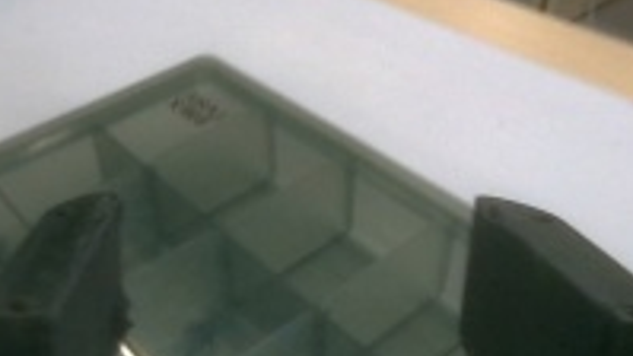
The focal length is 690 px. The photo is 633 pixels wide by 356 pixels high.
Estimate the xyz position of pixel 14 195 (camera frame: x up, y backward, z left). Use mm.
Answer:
(-7, -278, 127)

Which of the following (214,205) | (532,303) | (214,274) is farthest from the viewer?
(214,205)

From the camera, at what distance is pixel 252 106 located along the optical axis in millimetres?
306

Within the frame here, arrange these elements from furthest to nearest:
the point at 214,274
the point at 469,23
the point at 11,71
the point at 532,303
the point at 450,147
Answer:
1. the point at 469,23
2. the point at 11,71
3. the point at 450,147
4. the point at 214,274
5. the point at 532,303

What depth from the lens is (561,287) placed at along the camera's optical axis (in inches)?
3.27

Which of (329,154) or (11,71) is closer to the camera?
(329,154)

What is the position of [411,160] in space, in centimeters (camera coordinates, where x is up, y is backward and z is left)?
(0.8, -34.0, -4.4)

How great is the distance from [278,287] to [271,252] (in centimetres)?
4.1

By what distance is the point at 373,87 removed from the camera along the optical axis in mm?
393

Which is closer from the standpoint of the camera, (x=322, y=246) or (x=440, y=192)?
(x=440, y=192)

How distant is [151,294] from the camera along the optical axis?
227mm

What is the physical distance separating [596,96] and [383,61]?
0.375 feet

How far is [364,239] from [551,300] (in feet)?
0.68

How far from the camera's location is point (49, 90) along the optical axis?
0.39 m

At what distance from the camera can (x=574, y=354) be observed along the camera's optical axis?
0.08 metres

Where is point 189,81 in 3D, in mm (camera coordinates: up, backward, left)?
(45, -321, 60)

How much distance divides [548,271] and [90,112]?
24.7 cm

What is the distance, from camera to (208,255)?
0.24m

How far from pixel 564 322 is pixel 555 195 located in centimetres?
25.2

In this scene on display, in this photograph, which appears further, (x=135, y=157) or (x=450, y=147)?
(x=450, y=147)

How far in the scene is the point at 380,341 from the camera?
0.674 feet

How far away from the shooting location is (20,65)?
16.07 inches
